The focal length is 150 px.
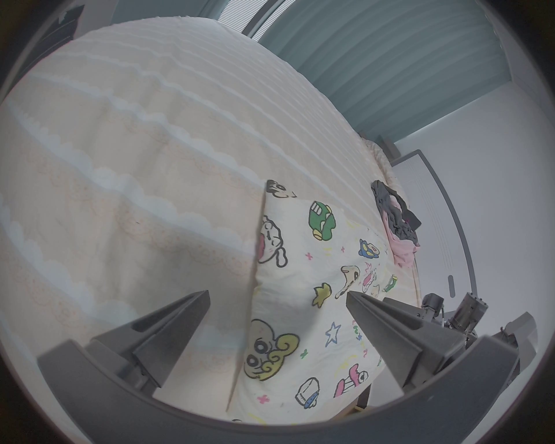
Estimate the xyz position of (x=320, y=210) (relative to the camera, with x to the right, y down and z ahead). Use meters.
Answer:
(0.048, -0.014, 0.163)

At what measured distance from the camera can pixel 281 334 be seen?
0.254 ft

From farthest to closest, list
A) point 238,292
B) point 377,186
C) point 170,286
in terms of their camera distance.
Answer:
1. point 377,186
2. point 238,292
3. point 170,286

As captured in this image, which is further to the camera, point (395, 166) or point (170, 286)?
point (395, 166)

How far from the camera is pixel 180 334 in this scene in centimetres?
5.4

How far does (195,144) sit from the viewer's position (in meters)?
0.12

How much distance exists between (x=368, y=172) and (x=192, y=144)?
0.75 meters

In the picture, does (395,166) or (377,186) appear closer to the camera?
(377,186)

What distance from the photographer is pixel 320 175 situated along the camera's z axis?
0.873ft

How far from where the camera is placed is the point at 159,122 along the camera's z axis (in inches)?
4.12

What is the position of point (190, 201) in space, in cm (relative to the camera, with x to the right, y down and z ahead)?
(-6.8, -1.7, 10.7)

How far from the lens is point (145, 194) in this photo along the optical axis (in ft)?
0.28

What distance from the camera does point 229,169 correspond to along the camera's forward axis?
0.14 m

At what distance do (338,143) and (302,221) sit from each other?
0.47 m

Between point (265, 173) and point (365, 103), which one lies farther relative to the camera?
point (365, 103)

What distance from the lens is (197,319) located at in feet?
0.24

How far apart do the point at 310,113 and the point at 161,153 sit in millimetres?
462

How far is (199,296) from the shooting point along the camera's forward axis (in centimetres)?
7.6

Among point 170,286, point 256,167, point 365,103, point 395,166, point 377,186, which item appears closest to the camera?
point 170,286

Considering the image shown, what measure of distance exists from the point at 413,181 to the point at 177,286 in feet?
5.52

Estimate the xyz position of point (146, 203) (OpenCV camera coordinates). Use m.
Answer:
(-0.093, -0.013, 0.084)

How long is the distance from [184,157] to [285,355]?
169mm
